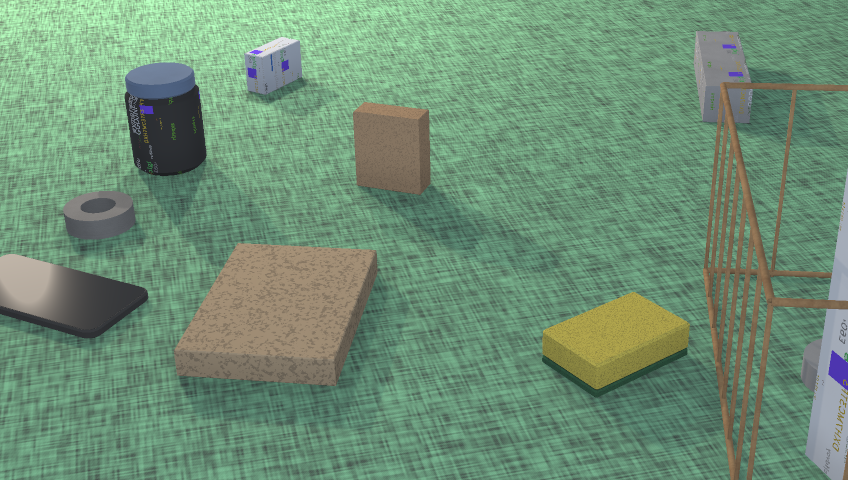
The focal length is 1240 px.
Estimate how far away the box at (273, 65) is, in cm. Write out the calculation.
Actual size ≈ 5.1 cm
Edges: (264, 45), (282, 85)
Apparent size = √((282 - 264)² + (85 - 45)²) = 44 px
Depth = focal length × actual size / apparent size = 1240 × 5.1 / 44 = 143.7 cm
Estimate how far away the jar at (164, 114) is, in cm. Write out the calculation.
Actual size ≈ 11.1 cm
Edges: (157, 63), (173, 174)
Apparent size = √((173 - 157)² + (174 - 63)²) = 112 px
Depth = focal length × actual size / apparent size = 1240 × 11.1 / 112 = 122.9 cm
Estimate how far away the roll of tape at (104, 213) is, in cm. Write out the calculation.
Actual size ≈ 6.1 cm
Edges: (65, 220), (133, 209)
Apparent size = √((133 - 65)² + (220 - 209)²) = 69 px
Depth = focal length × actual size / apparent size = 1240 × 6.1 / 69 = 109.6 cm
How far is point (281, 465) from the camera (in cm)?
82.6
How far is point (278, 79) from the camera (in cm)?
144.4
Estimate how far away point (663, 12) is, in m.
1.67
